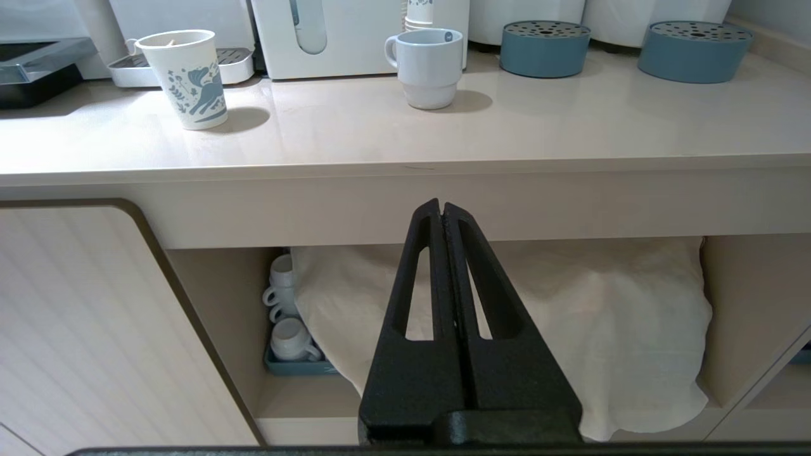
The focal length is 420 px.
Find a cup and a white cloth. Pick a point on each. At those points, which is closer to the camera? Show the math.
Cup: pixel (423, 51), depth ≈ 43.6 cm
White cloth: pixel (609, 290), depth ≈ 65.7 cm
Depths: 43.6 < 65.7
Answer: cup
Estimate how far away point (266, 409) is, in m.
0.720
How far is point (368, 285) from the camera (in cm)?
69.9
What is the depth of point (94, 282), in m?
0.474
